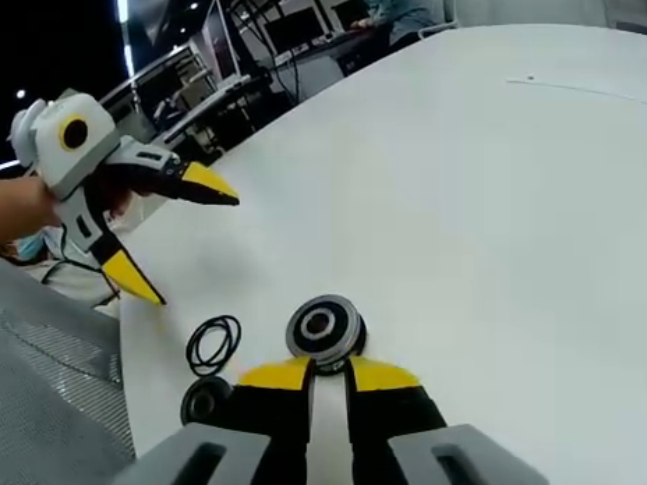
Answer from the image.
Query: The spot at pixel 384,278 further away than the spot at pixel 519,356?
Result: Yes
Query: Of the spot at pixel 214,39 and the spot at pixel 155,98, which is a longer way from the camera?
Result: The spot at pixel 155,98
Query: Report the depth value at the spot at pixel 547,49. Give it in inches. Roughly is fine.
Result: 14 in
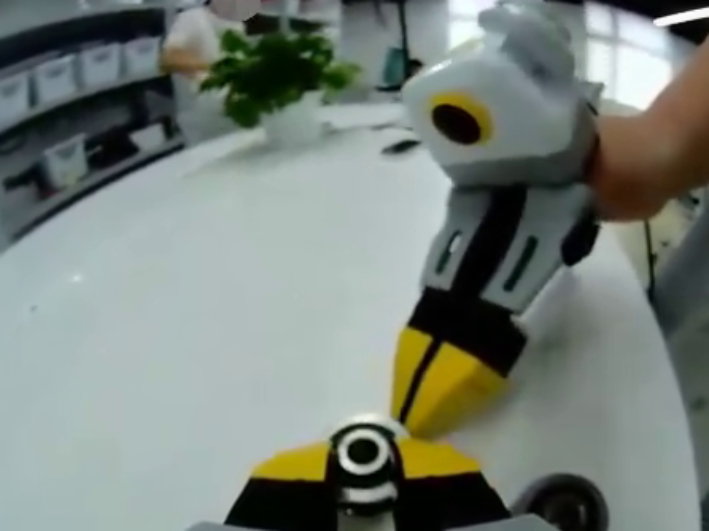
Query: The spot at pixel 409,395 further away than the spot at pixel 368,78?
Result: No
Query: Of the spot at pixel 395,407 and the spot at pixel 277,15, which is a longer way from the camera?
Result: The spot at pixel 277,15
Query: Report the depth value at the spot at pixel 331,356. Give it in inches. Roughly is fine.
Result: 7 in
